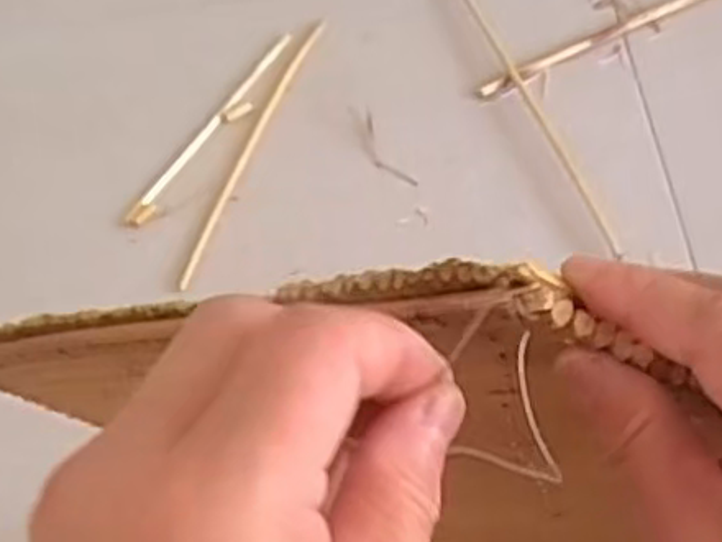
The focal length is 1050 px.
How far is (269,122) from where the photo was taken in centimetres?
101.3

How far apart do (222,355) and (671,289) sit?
0.320 ft

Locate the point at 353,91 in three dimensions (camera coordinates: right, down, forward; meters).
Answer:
(-0.002, -0.165, 1.023)

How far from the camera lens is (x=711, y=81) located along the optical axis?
1.038 meters

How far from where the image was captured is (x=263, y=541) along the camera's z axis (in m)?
0.177

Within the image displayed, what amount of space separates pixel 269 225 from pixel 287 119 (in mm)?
114

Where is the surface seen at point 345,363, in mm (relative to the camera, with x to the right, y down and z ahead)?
(-2, 18, 198)

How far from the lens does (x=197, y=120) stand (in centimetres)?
101.7

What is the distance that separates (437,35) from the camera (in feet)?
3.424

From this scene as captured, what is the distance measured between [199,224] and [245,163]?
7.2cm

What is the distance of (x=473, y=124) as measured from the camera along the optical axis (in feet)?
3.236

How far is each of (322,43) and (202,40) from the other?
11.8 cm

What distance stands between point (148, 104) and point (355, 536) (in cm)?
87.2

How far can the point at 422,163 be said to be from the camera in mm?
978

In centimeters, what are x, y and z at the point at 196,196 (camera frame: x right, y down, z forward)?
(-13.9, -6.2, 97.5)

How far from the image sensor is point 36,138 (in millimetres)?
994

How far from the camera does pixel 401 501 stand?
0.686ft

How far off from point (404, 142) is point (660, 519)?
0.776 metres
